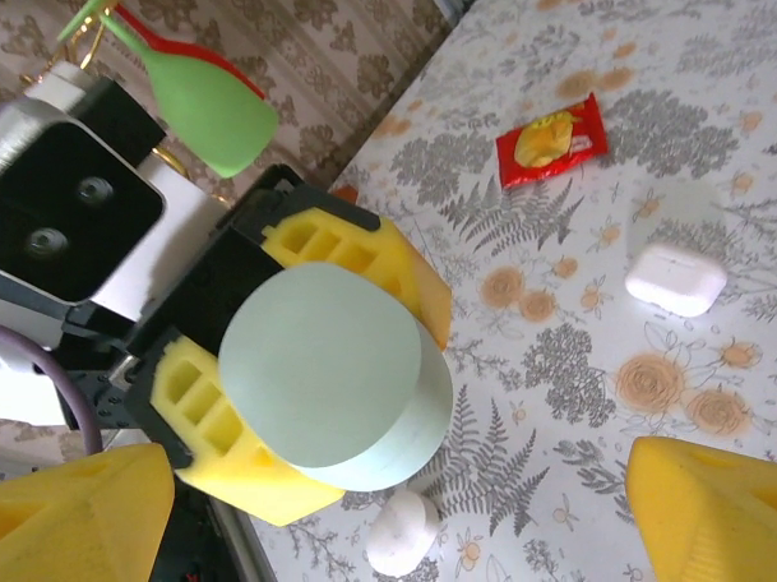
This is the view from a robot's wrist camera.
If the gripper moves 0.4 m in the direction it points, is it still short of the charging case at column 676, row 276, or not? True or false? False
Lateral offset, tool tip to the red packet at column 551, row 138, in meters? right 0.153
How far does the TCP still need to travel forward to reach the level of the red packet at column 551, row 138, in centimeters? 41.1
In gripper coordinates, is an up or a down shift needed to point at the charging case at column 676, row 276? down
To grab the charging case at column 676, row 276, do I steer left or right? right
